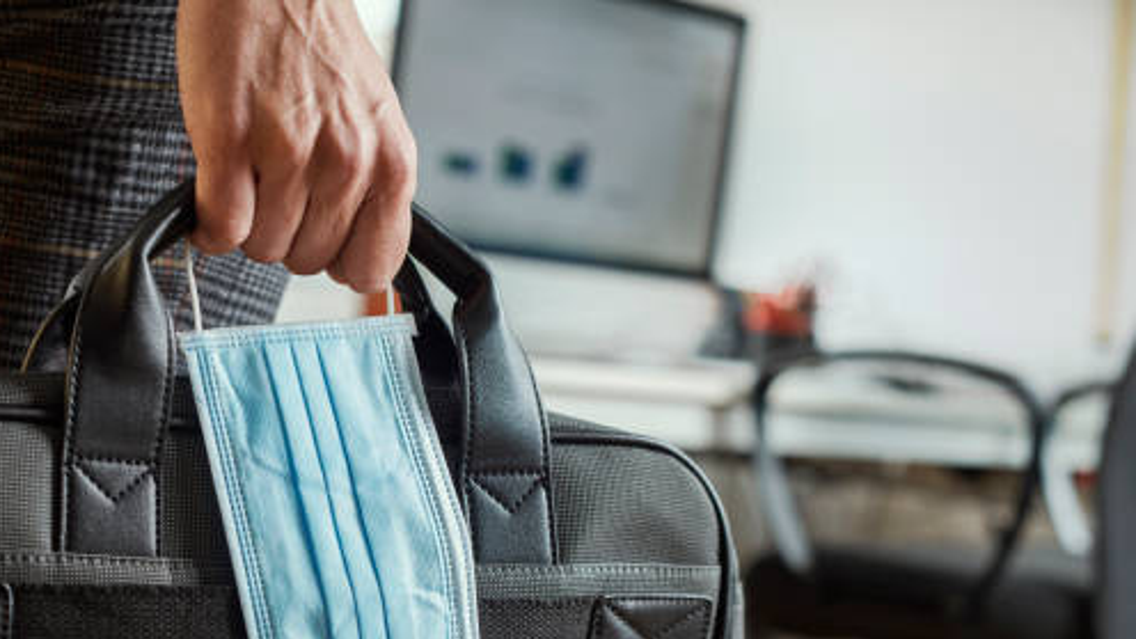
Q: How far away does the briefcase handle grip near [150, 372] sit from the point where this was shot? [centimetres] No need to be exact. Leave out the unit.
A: 77
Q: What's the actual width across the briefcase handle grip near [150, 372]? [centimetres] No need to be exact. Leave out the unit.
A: 18
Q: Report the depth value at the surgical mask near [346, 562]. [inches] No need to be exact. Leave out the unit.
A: 32
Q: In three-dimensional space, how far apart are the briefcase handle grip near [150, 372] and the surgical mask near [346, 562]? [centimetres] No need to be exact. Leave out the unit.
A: 11
